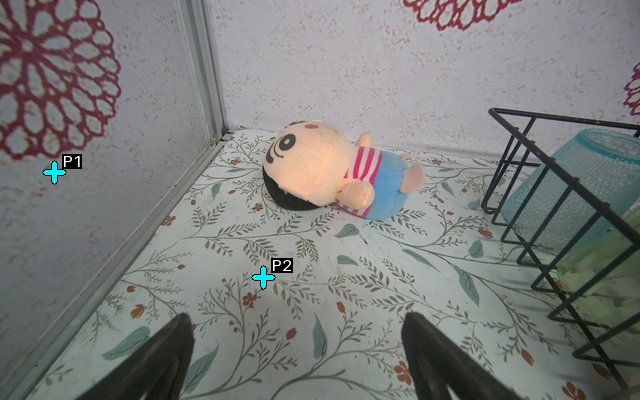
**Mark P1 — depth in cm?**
21 cm.

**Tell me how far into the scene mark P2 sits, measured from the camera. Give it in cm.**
22 cm.

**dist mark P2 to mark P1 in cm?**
22 cm.

